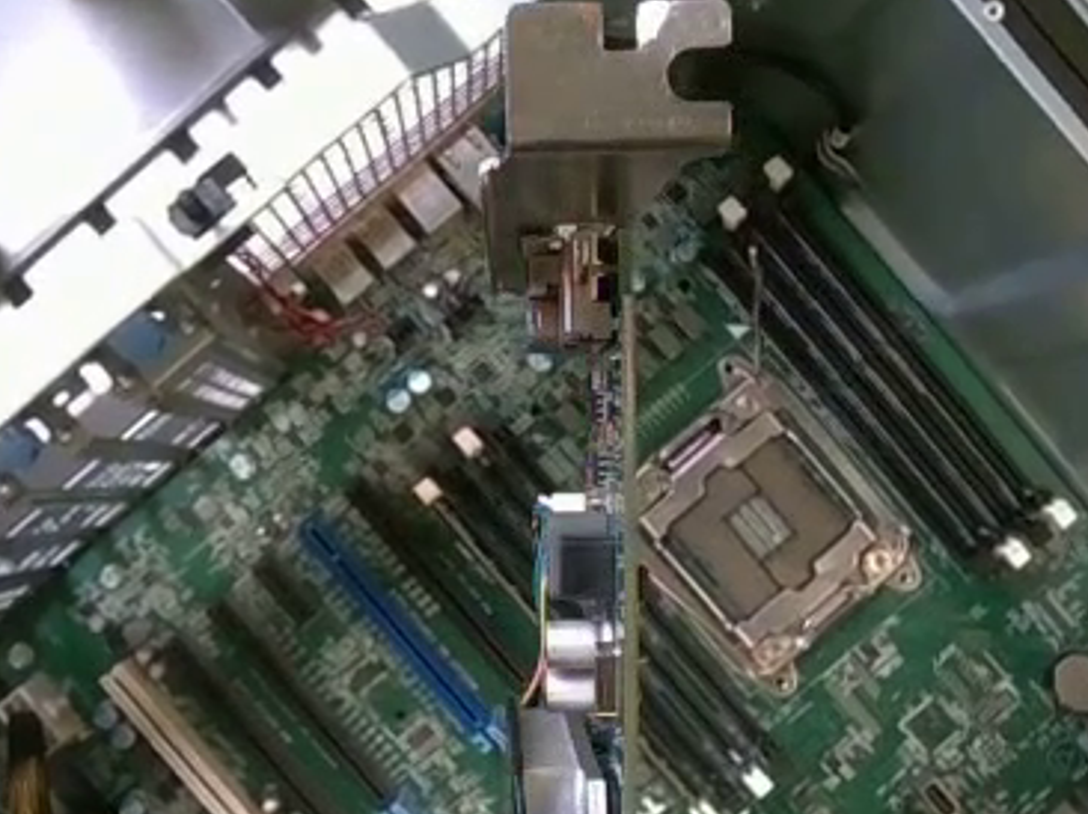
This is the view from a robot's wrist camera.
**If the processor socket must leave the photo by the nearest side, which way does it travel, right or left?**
right

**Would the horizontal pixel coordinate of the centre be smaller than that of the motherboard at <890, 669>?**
yes

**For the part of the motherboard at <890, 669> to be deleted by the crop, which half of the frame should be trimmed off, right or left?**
right

